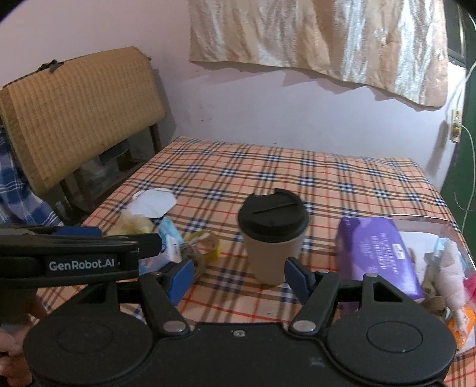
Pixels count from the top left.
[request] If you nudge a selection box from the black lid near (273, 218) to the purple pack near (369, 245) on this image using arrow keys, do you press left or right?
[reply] Right.
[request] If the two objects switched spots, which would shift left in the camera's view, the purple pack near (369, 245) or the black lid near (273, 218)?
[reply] The purple pack.
